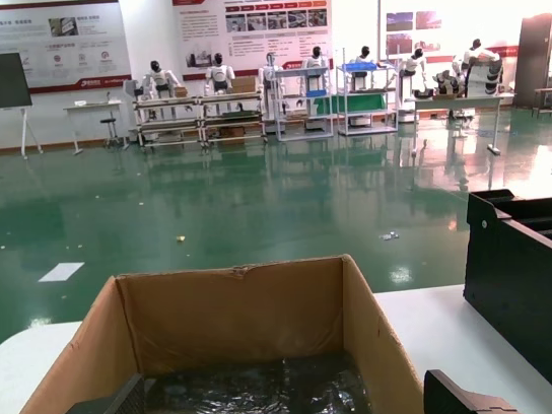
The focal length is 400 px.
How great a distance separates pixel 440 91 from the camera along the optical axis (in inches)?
171.76

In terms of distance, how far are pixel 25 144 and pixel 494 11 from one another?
25.385 ft

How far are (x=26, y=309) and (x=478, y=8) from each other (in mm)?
7203

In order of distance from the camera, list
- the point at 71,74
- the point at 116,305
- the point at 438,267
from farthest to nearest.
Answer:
the point at 71,74 → the point at 438,267 → the point at 116,305

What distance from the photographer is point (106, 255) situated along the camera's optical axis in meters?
2.89

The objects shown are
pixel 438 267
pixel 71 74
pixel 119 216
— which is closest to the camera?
pixel 438 267

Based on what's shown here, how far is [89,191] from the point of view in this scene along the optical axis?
446.0 centimetres

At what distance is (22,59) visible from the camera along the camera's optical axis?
6070mm

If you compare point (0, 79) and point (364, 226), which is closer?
point (364, 226)

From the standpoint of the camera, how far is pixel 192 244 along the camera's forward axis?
9.737 feet

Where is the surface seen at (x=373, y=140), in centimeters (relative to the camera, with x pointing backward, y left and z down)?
(-582.3, -142.0, -96.3)

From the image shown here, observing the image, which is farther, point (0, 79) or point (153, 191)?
point (0, 79)

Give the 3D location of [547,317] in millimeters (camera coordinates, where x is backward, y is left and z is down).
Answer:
(-418, -287, 116)

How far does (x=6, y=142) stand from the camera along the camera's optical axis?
6.18 meters

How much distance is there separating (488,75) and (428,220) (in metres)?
2.00

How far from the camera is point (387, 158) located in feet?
15.87

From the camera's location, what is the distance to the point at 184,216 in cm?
351.8

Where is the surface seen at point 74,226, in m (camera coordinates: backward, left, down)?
(-3.459, 1.770, 0.174)

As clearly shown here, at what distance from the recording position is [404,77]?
20.289ft

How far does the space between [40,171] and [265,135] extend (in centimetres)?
329.8

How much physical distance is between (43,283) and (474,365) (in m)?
2.75

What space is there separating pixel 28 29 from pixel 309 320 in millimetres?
7282

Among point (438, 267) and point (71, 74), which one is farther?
point (71, 74)
